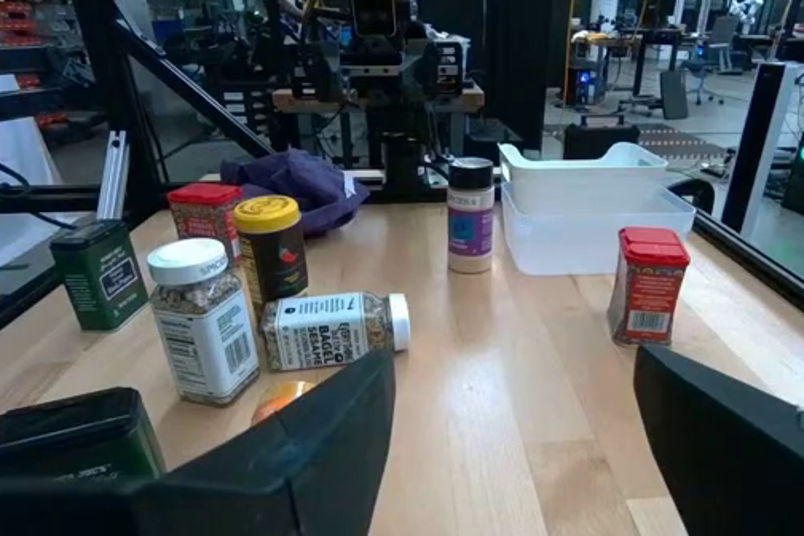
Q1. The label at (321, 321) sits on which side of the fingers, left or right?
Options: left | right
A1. left

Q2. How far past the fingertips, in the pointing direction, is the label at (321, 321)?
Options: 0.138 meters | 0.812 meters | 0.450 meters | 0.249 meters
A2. 0.249 meters

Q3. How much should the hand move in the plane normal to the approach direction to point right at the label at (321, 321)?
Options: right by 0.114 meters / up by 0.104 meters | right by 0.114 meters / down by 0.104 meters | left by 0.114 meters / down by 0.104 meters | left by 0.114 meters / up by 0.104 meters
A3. left by 0.114 meters / down by 0.104 meters

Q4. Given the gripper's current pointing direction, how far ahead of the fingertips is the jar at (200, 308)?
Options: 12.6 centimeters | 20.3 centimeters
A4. 20.3 centimeters

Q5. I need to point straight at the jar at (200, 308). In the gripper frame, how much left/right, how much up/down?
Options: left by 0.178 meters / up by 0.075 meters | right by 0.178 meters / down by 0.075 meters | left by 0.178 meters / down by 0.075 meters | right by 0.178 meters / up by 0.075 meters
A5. left by 0.178 meters / down by 0.075 meters

